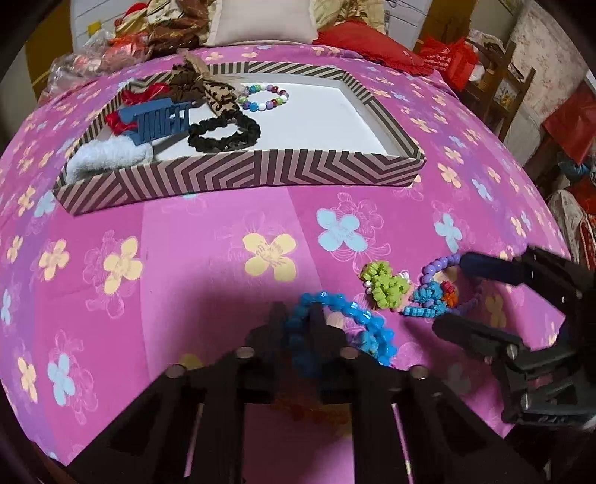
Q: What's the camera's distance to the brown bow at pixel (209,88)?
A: 200 millimetres
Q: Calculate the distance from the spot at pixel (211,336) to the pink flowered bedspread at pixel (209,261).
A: 47 millimetres
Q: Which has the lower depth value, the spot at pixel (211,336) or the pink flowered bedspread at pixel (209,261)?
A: the spot at pixel (211,336)
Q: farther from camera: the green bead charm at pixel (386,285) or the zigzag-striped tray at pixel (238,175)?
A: the zigzag-striped tray
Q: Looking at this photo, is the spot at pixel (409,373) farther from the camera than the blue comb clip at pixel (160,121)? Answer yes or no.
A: no
